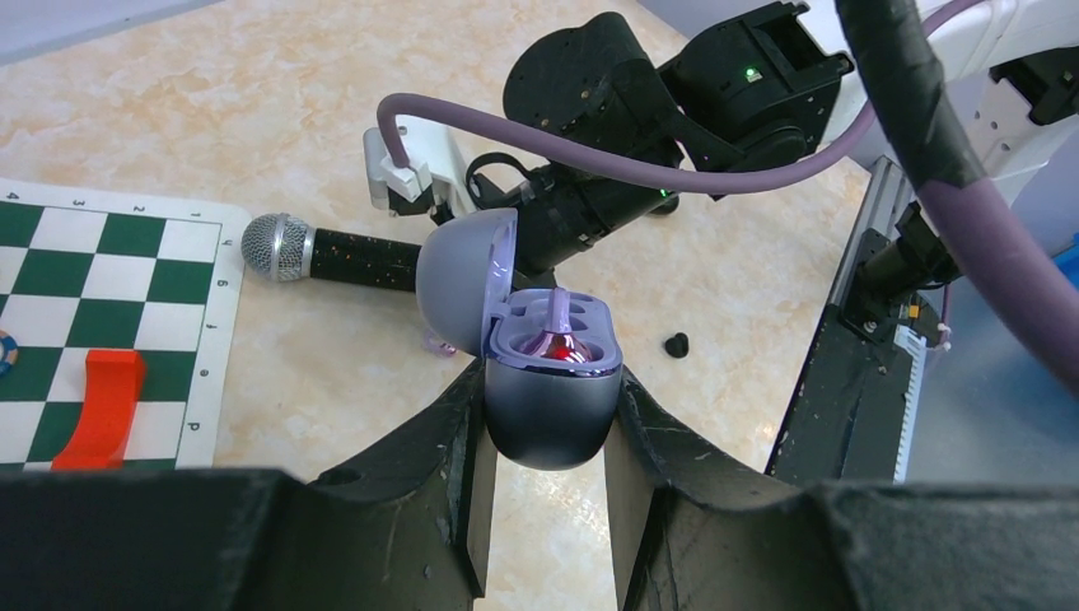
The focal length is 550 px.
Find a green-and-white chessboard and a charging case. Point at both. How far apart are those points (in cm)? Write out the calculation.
Green-and-white chessboard: pixel (121, 264), depth ~ 39.0 cm
Charging case: pixel (549, 397), depth ~ 10.0 cm
Gap in the image plane ~ 31.0 cm
Depth gap = 39.0 - 10.0 = 29.0 cm
Total distance = sqrt(gap in the image plane**2 + depth gap**2) = sqrt(31.0**2 + 29.0**2) = 42.4 cm
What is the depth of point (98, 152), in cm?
42.9
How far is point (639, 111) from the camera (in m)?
0.26
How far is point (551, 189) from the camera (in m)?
0.32
